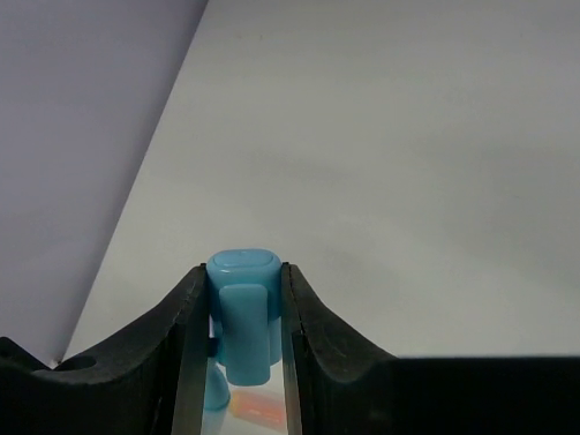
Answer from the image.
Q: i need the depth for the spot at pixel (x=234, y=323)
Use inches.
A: approximately 5.3 inches
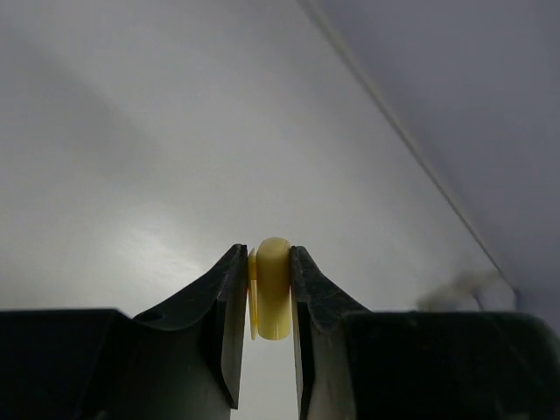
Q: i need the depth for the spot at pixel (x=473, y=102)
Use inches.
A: approximately 20.0 inches
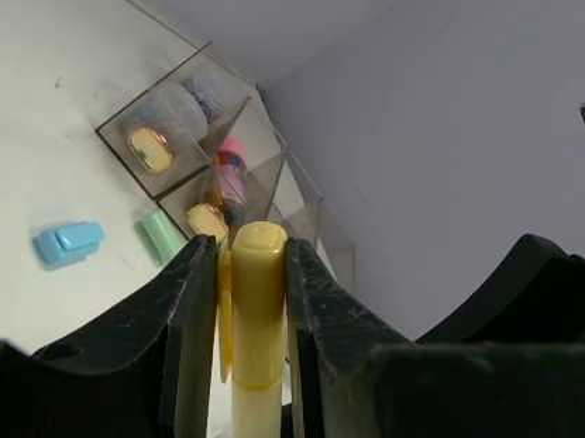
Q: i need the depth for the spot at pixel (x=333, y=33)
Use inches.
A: approximately 34.7 inches
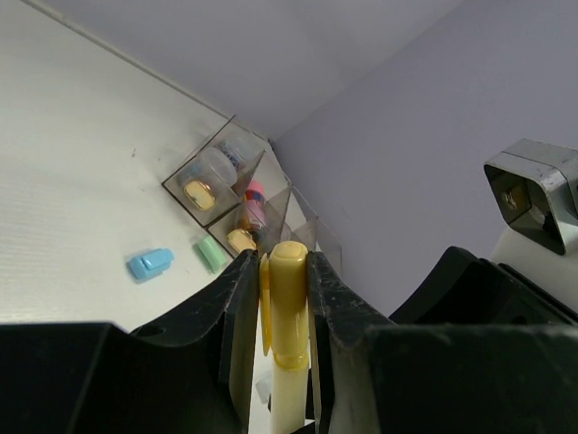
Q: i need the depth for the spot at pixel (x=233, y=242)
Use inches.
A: approximately 19.3 inches
